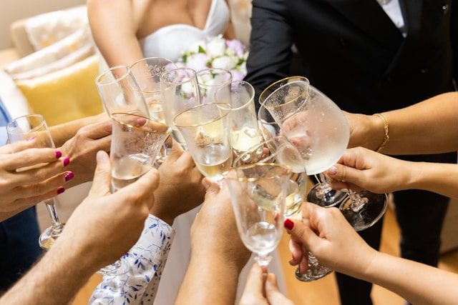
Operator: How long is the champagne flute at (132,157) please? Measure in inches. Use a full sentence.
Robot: Along its longest axis, the champagne flute at (132,157) measures 7.9 inches.
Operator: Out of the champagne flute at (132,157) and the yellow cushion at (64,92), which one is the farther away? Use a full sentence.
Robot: Given the champagne flute at (132,157) and the yellow cushion at (64,92), the farther one from the lens is the yellow cushion.
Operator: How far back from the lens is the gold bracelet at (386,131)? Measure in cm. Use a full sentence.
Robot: The estimated depth of the gold bracelet at (386,131) from the camera is 112.3 centimeters.
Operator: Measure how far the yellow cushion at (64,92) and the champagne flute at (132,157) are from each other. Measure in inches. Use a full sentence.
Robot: The actual distance between the yellow cushion at (64,92) and the champagne flute at (132,157) is close to 49.0 inches.
